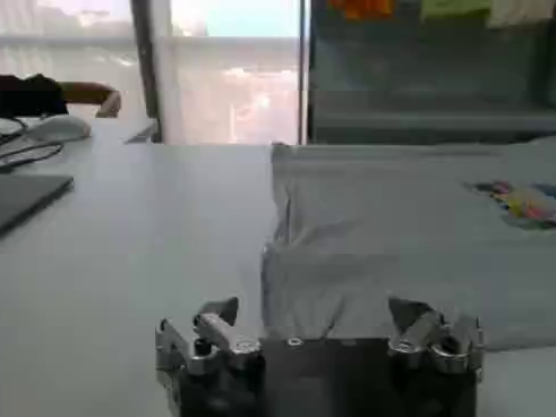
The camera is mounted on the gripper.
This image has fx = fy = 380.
The camera sees point (86,79) at a depth of 69 inches.
Judging by eye, point (316,245) is 14 inches from the camera.
The z-distance from the camera to point (190,124) is 71 inches.
The z-distance from the camera to point (490,307) is 11 inches.
The real-world distance between point (484,178) and point (316,245) is approximately 13 inches.
As the crow flies, point (254,33) to point (190,124) is 20 inches.
In the depth comparison of point (77,231) and point (254,33), the closer one is point (77,231).
The estimated depth of point (484,178) from the camera is 20 inches.
